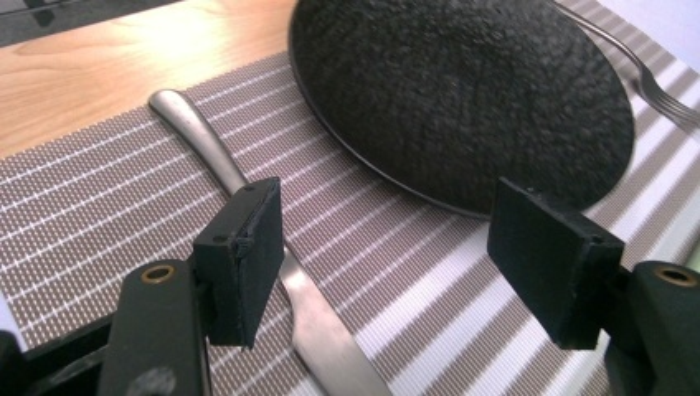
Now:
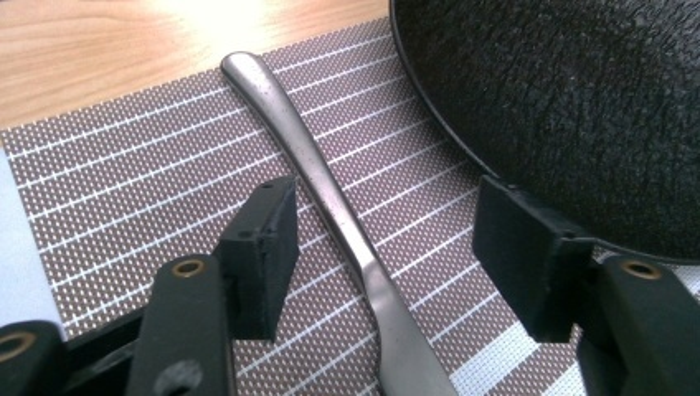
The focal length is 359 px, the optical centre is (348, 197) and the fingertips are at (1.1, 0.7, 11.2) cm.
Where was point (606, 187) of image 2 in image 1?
[479, 170]
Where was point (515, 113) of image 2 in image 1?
[403, 117]
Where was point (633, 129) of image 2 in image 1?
[504, 121]
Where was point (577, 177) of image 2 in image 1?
[454, 164]
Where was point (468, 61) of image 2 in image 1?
[361, 79]
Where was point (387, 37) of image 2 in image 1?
[287, 67]
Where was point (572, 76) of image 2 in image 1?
[453, 82]
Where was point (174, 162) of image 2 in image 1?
[112, 187]
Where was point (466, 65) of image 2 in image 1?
[359, 82]
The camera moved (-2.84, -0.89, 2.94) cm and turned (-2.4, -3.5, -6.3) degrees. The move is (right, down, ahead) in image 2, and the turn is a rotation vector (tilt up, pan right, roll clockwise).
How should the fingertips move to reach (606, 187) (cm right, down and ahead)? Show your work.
Same point in image 1: (479, 170)
Lens distortion: small
Without the rotation = (479, 170) rotated by (2.4, 3.5, 6.3) degrees = (508, 170)
Disparity in x = 508 - 606 = -98 px
Pixels from centre = 508 - 348 = 160 px
Depth = (focal length * move right - pixels from centre * move ahead) / disparity = (359 * (-2.84) - 160 * 2.94) / (-98) = (-1019.56 - 470.4) / (-98) = -1489.96 / (-98) = 15.2 cm
Right of the camera: about 11.1 cm
Down from the camera: about -0.4 cm
From the fingertips = (right, down, depth) - fingertips = (11.1, -0.4, 15.2) - (1.1, 0.7, 11.2) = (10.0, -1.1, 4.0) cm
If I closed now, would that point be between the fingertips? no
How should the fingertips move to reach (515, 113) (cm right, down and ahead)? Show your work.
Same point in image 1: (403, 117)
Lens distortion: small
Without the rotation = (403, 117) rotated by (2.4, 3.5, 6.3) degrees = (436, 108)
Disparity in x = 436 - 515 = -79 px
Pixels from centre = 436 - 348 = 88 px
Depth = (focal length * move right - pixels from centre * move ahead) / disparity = (359 * (-2.84) - 88 * 2.94) / (-79) = (-1019.56 - 258.72) / (-79) = -1278.28 / (-79) = 16.2 cm
Right of the camera = (x - centre x) * depth / focal length = (515 - 348) * 16.2 / 359 = 7.5 cm
Down from the camera = (y - centre y) * depth / focal length = (113 - 197) * 16.2 / 359 = -3.8 cm
From the fingertips = (right, down, depth) - fingertips = (7.5, -3.8, 16.2) - (1.1, 0.7, 11.2) = (6.4, -4.5, 5.0) cm
If I closed now, would that point be between the fingertips? no
